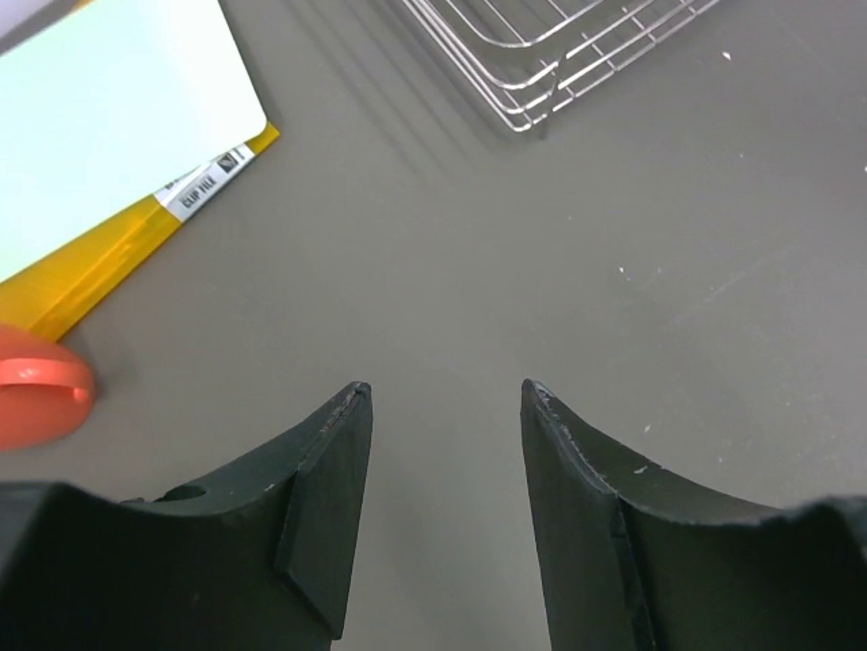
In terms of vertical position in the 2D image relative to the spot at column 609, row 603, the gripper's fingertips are further up.
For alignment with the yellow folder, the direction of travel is left.
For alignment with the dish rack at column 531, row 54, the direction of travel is right.
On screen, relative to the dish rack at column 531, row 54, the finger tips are lower.
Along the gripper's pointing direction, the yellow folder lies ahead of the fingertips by 0.163 m.
